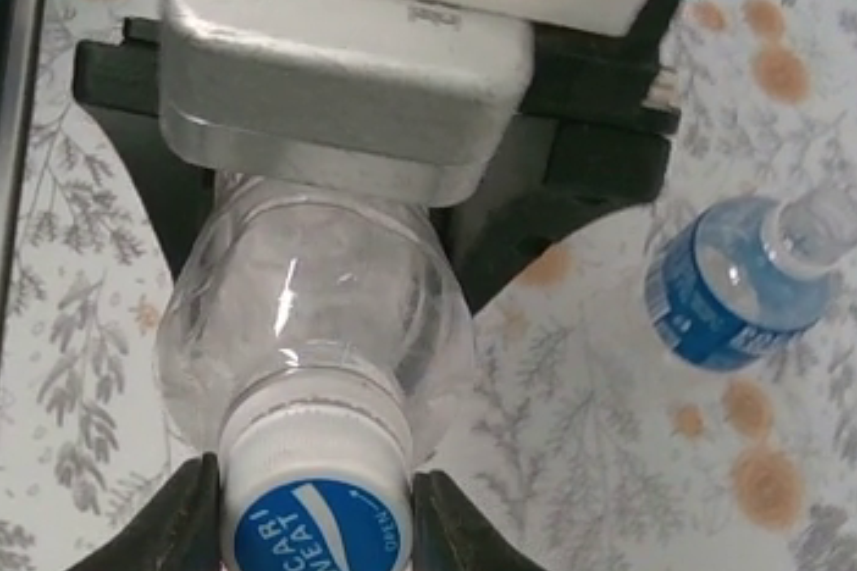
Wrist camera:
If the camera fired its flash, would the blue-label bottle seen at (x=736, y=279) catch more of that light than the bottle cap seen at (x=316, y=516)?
no

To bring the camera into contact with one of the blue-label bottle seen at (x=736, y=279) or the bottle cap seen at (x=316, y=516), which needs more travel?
the blue-label bottle

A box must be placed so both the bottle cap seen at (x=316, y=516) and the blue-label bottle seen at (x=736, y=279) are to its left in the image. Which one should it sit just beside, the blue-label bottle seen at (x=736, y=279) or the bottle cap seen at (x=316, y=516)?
the blue-label bottle

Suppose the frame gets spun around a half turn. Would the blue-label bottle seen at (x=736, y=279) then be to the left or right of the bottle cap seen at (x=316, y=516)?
left

